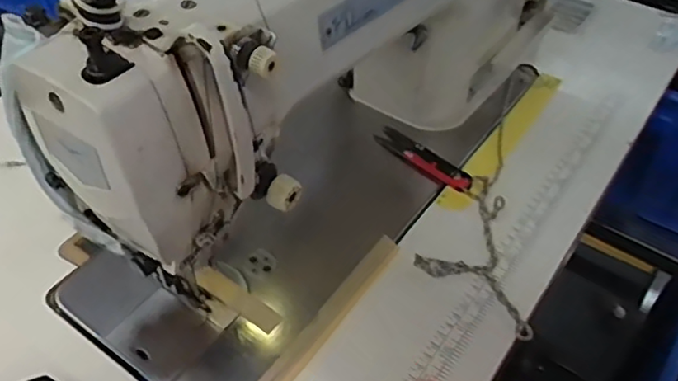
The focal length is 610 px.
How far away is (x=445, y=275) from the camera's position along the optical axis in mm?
471

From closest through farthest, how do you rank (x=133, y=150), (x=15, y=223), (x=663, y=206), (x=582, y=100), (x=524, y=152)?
(x=133, y=150), (x=15, y=223), (x=524, y=152), (x=582, y=100), (x=663, y=206)

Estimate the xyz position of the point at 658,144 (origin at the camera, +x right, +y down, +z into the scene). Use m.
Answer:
(0.411, -0.059, 0.780)

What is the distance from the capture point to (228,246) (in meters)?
0.502

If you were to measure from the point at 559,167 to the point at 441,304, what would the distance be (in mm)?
197

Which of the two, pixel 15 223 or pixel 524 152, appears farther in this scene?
pixel 524 152

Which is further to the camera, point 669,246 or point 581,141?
point 669,246

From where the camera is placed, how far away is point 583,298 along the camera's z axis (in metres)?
1.293

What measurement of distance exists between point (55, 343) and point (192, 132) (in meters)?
0.225

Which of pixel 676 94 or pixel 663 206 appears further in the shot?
pixel 663 206

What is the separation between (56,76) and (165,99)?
0.153 feet

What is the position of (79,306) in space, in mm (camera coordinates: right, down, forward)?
(-189, 84, 450)

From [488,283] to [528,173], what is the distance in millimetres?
134

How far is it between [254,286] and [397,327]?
0.384 ft

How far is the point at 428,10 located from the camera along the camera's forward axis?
0.457 m

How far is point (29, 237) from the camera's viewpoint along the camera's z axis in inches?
19.93

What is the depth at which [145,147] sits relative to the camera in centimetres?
28.6

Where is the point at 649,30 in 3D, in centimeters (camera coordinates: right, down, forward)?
(39.4, -20.2, 76.9)

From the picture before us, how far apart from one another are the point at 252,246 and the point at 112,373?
0.480ft

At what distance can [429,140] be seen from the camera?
0.625m

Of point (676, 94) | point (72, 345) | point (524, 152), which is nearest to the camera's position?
point (72, 345)

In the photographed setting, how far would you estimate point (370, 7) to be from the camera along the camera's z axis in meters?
0.389

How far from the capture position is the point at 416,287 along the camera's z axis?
18.22 inches
